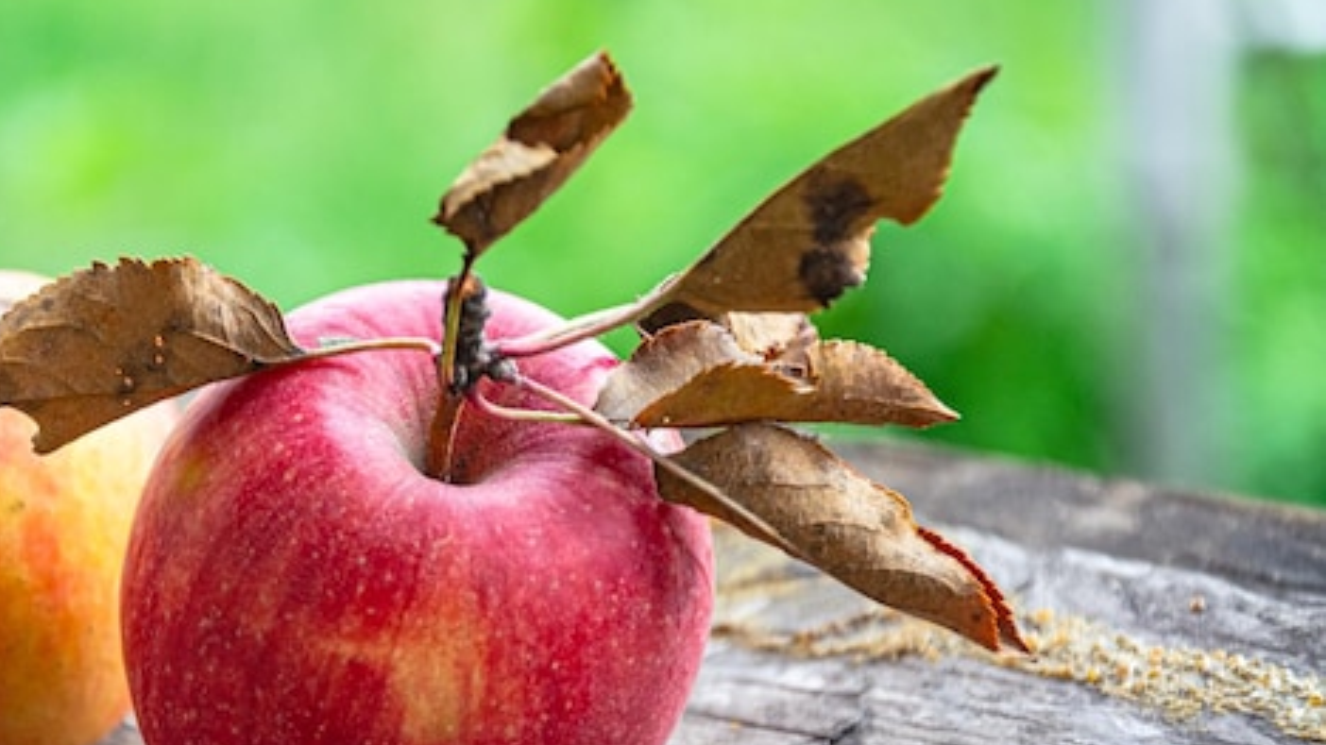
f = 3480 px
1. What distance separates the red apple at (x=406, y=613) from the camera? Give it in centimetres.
43.8 centimeters
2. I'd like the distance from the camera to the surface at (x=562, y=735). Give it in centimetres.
44.6 centimeters
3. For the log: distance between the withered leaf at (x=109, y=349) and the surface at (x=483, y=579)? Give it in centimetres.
5.9 centimeters
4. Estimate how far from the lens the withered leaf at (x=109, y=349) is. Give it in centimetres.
45.3 centimeters
